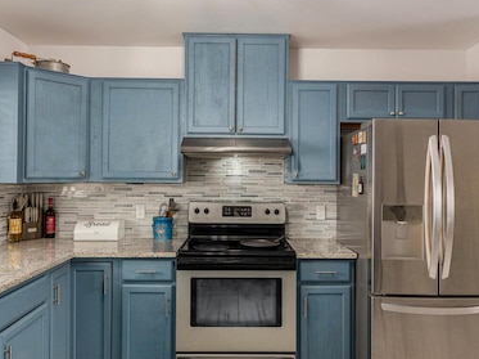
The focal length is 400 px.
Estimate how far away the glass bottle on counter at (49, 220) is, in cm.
318.3
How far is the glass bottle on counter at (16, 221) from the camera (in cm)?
296.3
